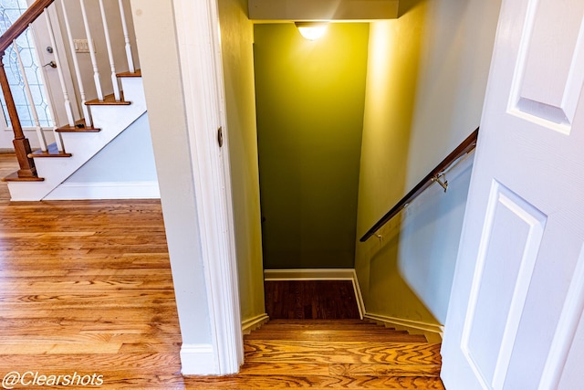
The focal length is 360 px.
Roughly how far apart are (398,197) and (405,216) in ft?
0.51

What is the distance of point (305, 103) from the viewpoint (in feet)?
11.3

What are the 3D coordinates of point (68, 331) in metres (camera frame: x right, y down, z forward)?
(-1.01, 0.62, 1.61)

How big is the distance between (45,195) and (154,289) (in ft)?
5.86

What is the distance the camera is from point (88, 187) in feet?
9.96

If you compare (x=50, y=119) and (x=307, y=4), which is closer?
(x=307, y=4)

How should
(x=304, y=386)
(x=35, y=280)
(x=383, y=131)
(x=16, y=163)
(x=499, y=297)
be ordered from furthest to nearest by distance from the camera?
(x=16, y=163) > (x=383, y=131) > (x=35, y=280) > (x=304, y=386) > (x=499, y=297)

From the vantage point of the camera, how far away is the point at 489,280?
3.33ft

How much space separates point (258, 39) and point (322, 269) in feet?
8.26

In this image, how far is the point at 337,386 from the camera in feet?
4.41

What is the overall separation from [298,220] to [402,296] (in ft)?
6.07

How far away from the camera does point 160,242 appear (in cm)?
238

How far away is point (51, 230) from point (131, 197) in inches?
26.4

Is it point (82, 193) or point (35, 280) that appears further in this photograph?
point (82, 193)

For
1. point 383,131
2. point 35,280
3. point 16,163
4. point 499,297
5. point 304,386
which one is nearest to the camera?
point 499,297

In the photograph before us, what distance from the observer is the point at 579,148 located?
668 mm

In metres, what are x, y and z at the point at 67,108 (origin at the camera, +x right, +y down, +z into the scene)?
(-1.75, -0.68, 2.78)

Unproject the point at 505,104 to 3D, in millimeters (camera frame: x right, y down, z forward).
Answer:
(552, -234, 924)

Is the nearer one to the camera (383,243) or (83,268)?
(83,268)

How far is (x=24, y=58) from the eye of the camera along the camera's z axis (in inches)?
152

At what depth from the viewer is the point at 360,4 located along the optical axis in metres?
2.22

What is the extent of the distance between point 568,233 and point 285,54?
9.87ft

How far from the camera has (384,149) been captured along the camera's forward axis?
8.64ft
